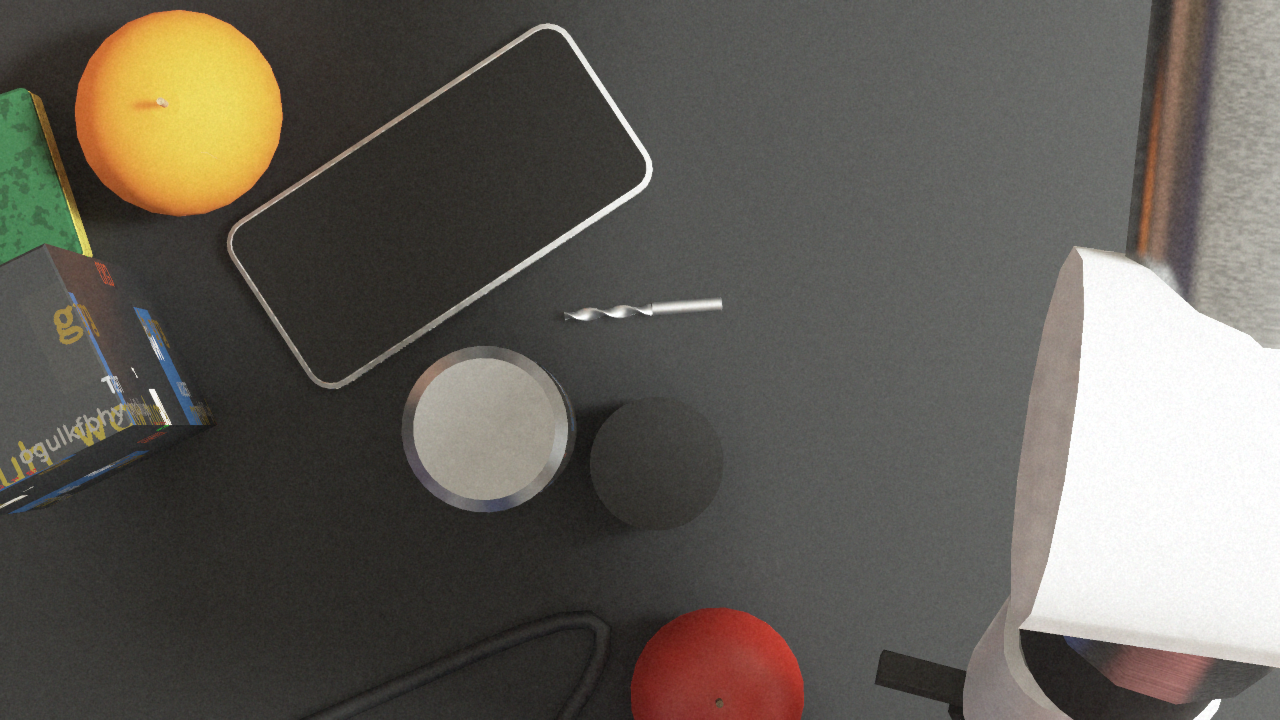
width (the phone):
70 millimetres.
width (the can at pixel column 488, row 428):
54 millimetres.
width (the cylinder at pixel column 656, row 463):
46 millimetres.
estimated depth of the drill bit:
1140 millimetres.
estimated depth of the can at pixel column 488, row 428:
1009 millimetres.
